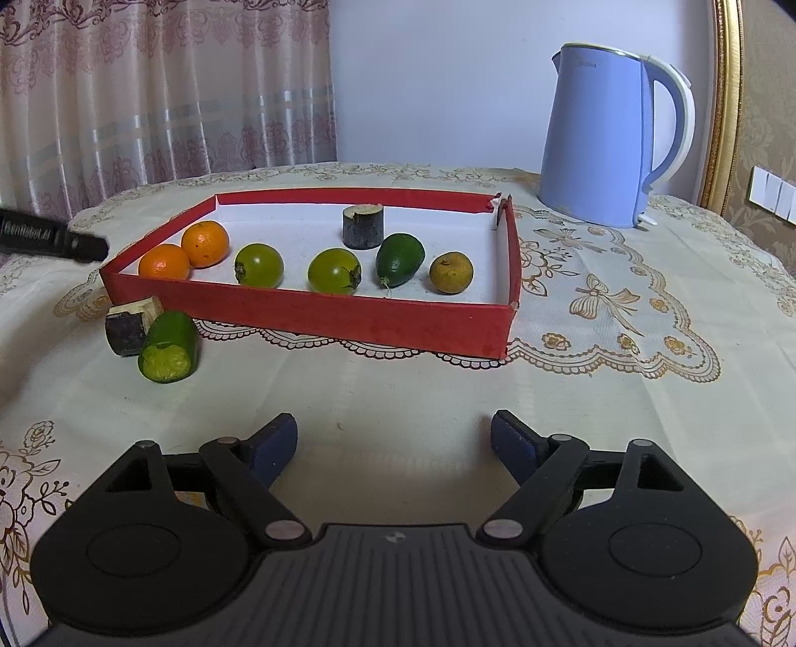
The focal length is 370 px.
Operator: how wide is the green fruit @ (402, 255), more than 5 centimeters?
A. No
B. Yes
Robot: A. No
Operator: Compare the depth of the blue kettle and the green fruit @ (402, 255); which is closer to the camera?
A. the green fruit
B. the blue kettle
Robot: A. the green fruit
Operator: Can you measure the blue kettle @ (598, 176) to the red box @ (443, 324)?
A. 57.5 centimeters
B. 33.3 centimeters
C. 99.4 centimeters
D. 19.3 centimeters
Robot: B. 33.3 centimeters
